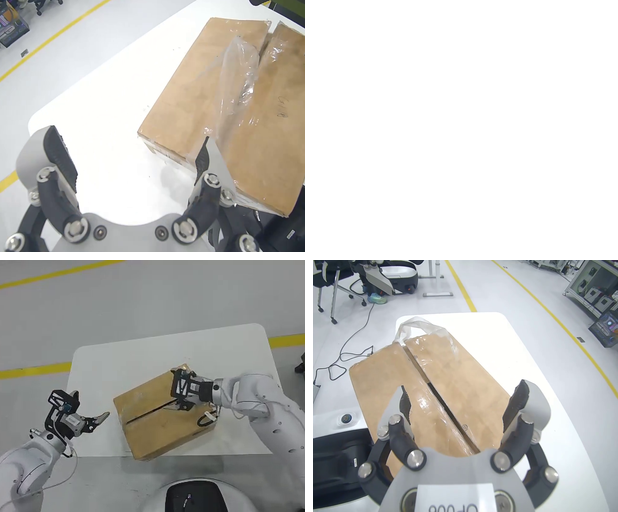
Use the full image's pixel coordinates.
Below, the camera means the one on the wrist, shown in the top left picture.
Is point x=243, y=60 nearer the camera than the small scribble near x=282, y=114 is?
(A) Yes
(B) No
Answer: B
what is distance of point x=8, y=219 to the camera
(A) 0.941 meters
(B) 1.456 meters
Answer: A
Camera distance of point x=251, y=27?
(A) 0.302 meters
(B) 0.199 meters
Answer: A
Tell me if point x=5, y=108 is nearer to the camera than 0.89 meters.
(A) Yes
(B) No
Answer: B
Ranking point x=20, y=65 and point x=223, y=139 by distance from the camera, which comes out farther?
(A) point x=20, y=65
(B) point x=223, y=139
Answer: A
